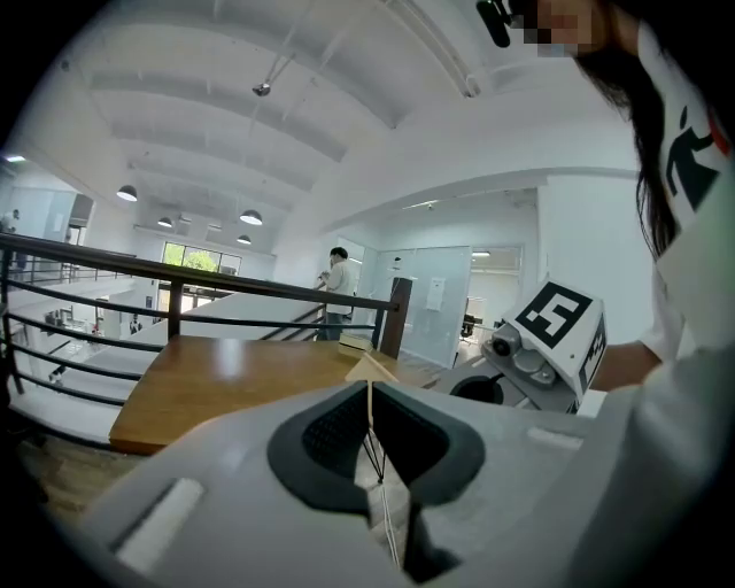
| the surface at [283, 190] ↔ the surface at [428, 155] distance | 3.9 m |
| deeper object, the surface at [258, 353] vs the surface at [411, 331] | The surface at [411, 331] |
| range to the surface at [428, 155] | 1.4 m |
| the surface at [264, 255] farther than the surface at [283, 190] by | 1.8 m |
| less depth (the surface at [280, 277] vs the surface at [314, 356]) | The surface at [314, 356] |
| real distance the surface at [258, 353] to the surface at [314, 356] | 0.2 m |
